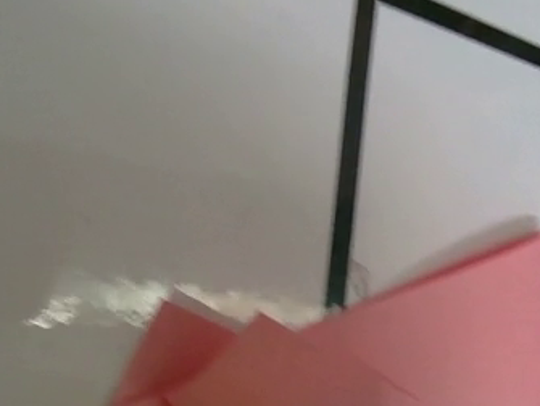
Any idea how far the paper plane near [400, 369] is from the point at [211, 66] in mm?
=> 53 mm
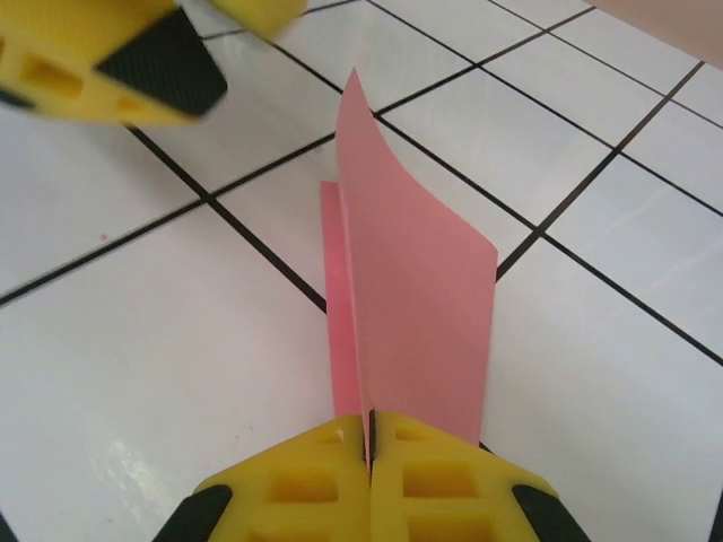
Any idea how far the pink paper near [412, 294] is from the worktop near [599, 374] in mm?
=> 73 mm
